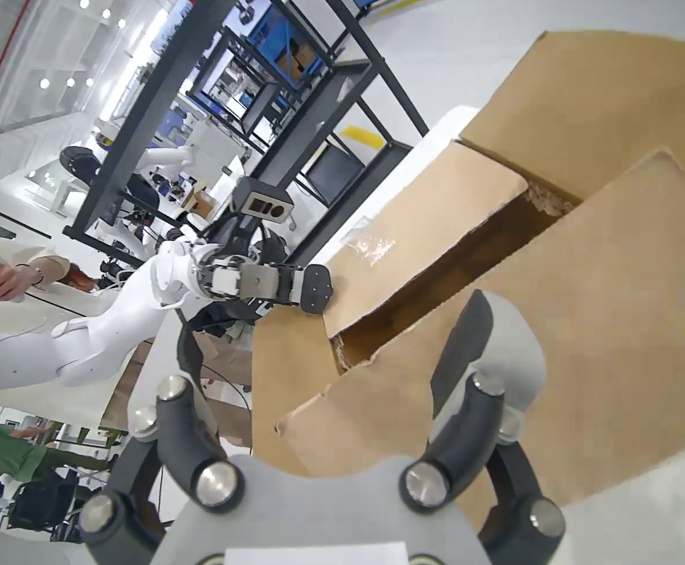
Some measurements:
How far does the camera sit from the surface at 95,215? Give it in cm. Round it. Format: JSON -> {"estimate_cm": 64}
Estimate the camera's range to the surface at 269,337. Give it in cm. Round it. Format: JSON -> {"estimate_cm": 36}
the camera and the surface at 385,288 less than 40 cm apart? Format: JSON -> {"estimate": true}
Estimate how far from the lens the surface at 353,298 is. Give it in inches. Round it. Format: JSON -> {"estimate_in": 12}
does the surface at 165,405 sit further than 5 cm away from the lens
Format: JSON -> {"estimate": true}
